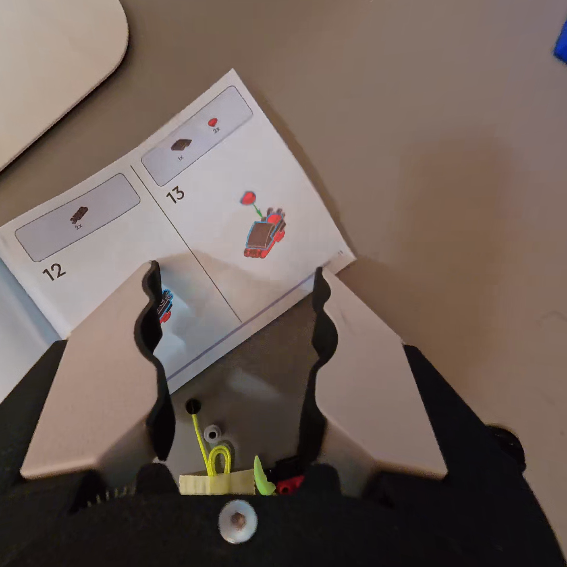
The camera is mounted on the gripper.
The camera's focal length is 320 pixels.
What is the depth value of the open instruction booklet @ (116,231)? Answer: about 142 millimeters
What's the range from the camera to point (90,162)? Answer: about 144 millimeters
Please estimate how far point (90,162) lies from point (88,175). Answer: about 6 millimeters
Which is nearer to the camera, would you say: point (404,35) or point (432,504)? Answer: point (432,504)
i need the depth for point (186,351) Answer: about 145 millimeters
